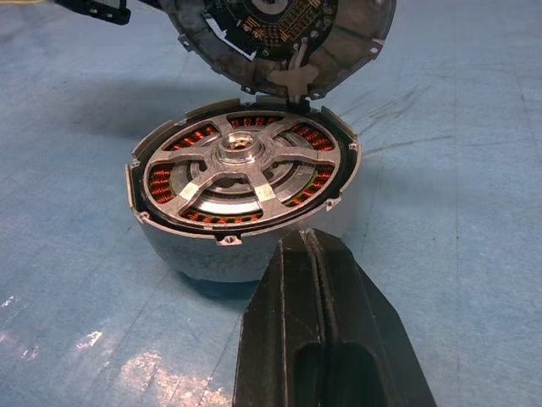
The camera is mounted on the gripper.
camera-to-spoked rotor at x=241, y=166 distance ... 12.6 centimeters
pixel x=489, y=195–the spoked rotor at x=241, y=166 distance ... 11.5 centimeters
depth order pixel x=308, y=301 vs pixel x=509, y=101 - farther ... pixel x=509, y=101
